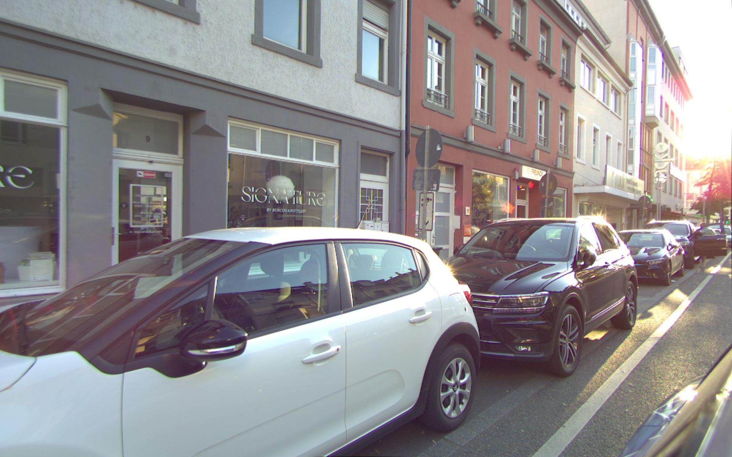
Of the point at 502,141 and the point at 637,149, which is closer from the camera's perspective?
the point at 502,141

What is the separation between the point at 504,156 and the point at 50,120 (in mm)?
11609

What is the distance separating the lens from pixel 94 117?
4.89 m

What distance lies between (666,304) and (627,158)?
2026 centimetres

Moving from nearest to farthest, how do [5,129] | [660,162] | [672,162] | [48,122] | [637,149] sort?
1. [48,122]
2. [5,129]
3. [637,149]
4. [660,162]
5. [672,162]

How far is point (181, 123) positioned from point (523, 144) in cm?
1142

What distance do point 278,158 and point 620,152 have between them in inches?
923

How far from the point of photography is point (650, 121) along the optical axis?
28.1 m

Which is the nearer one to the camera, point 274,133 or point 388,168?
point 274,133

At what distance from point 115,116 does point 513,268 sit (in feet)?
18.9

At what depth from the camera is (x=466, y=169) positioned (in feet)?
35.9

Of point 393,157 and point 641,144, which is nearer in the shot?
point 393,157

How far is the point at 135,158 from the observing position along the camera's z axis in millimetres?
5667

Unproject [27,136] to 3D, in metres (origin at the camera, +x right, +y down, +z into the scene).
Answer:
(-6.62, -1.68, 7.51)

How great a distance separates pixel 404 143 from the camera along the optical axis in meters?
8.91

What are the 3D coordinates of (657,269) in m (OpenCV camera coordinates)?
(7.66, 1.14, 9.80)

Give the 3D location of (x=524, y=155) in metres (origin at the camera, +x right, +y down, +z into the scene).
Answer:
(5.77, -2.33, 13.35)

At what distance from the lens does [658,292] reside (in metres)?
8.69

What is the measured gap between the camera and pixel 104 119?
16.4ft

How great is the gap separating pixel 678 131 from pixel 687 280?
36798 mm

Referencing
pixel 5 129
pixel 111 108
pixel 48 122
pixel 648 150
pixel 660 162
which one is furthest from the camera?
pixel 660 162

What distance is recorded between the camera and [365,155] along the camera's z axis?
32.3 feet

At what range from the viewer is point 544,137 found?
15.0 metres
